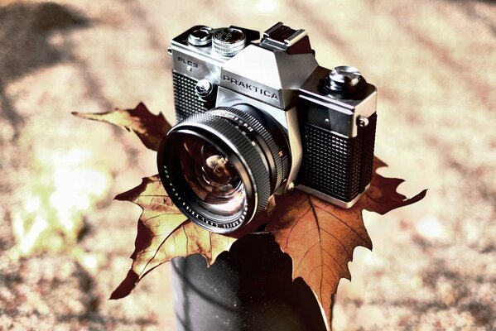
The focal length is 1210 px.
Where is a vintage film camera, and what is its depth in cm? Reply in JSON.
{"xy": [262, 125], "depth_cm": 71.1}
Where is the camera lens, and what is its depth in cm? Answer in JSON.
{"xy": [223, 166], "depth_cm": 72.9}
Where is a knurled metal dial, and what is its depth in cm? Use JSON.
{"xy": [228, 41], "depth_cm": 72.4}
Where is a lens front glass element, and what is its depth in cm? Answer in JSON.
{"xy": [211, 177], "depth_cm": 74.2}
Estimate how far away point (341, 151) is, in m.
0.708
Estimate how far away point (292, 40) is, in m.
0.705
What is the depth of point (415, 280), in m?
0.945
